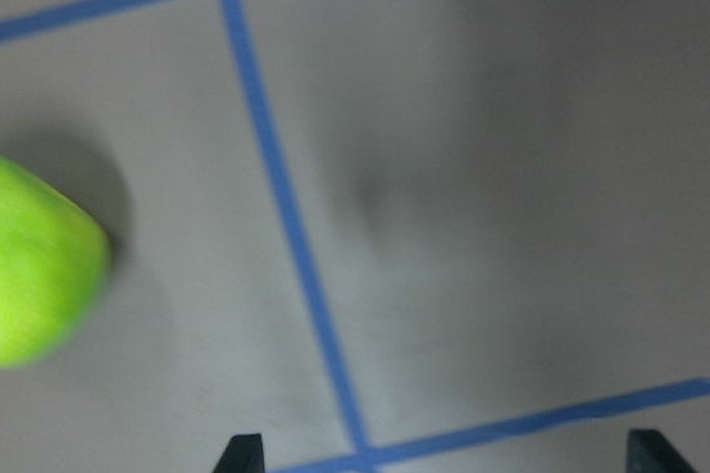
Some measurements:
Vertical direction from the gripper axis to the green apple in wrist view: Up.
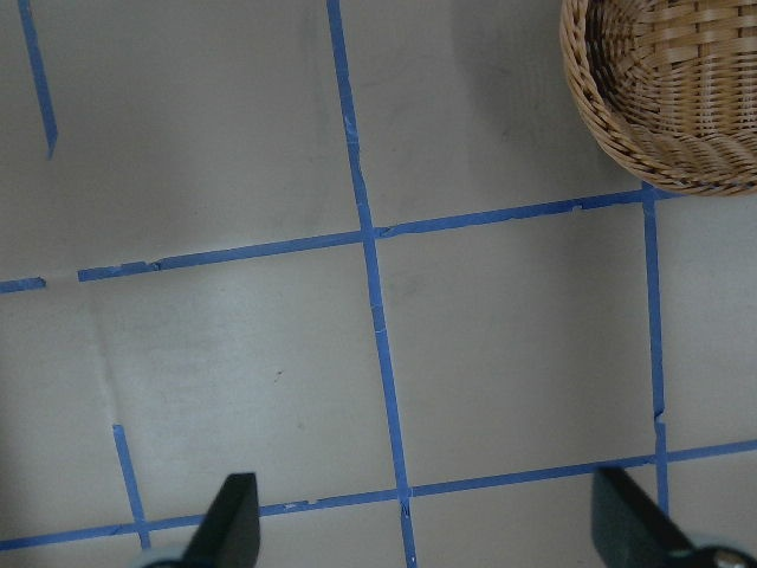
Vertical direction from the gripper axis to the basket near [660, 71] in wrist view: Up.
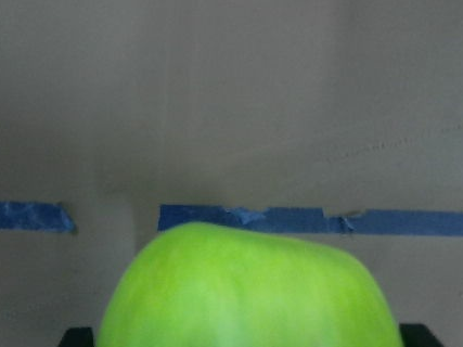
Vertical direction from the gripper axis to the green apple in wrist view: Up.
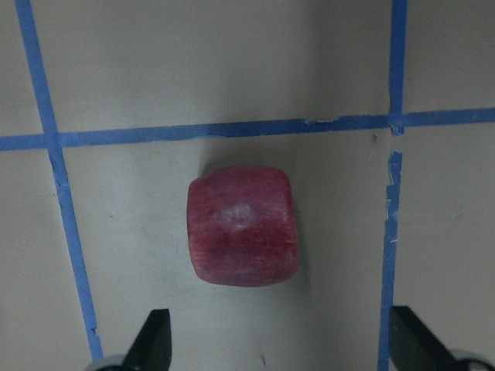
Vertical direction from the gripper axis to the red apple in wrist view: Up.
